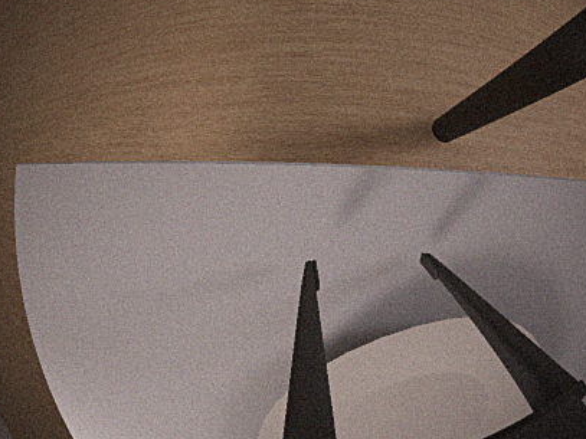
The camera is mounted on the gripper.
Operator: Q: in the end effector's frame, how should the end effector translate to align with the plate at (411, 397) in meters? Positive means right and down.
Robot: [0.042, 0.108]
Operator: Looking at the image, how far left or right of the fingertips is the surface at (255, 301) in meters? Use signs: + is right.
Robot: -0.068
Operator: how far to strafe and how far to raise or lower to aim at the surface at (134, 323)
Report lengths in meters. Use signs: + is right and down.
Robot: [-0.170, 0.070]
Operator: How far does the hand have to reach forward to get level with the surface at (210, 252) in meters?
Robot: 0.020
